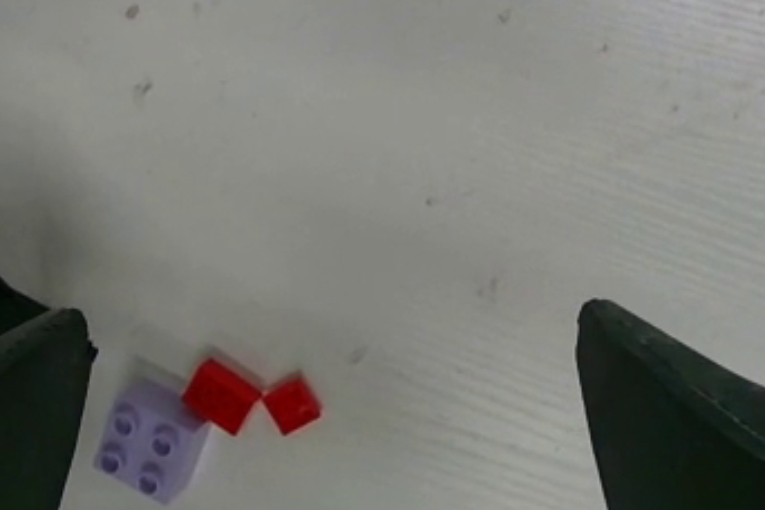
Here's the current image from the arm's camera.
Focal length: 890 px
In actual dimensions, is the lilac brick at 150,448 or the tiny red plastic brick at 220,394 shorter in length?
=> tiny red plastic brick
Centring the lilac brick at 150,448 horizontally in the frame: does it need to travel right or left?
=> right
